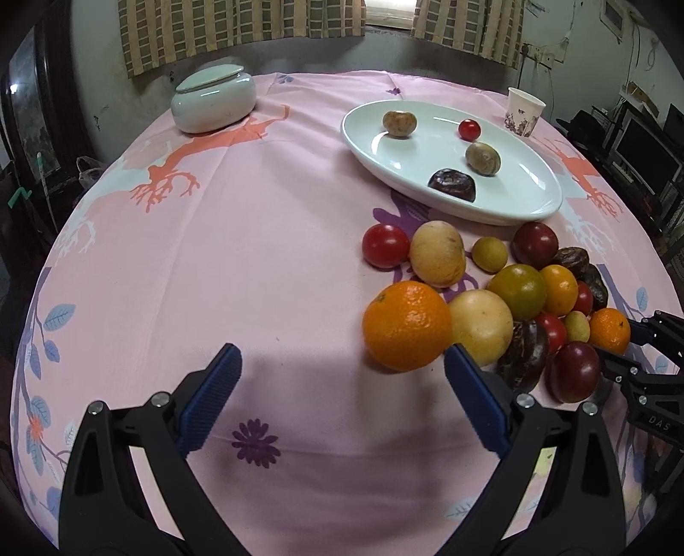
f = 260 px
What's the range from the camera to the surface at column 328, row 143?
27.1cm

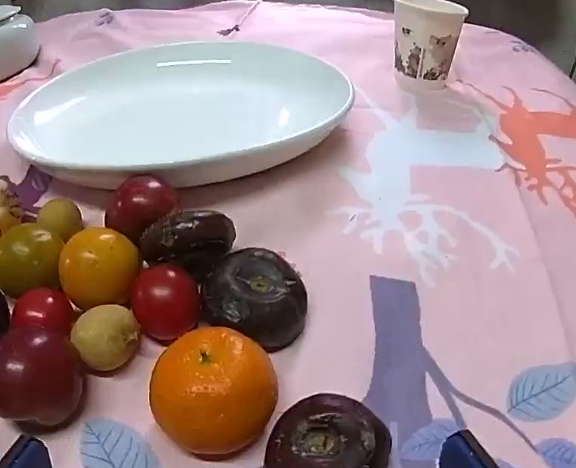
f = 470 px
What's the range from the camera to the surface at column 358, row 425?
14.1cm

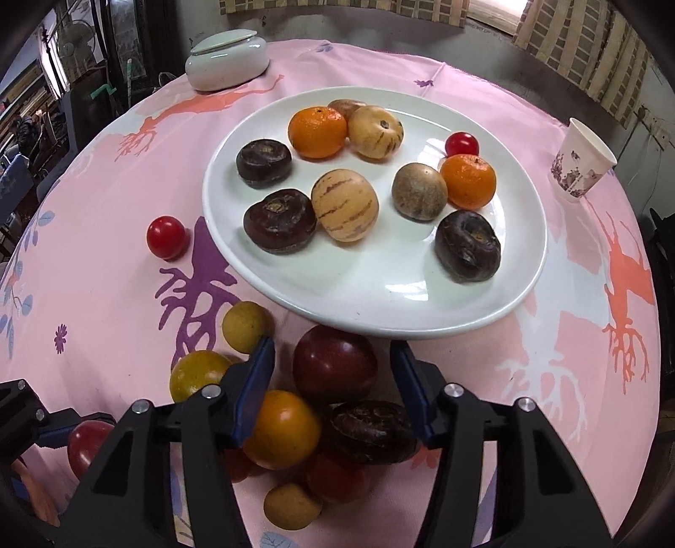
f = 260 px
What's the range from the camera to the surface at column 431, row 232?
16.5cm

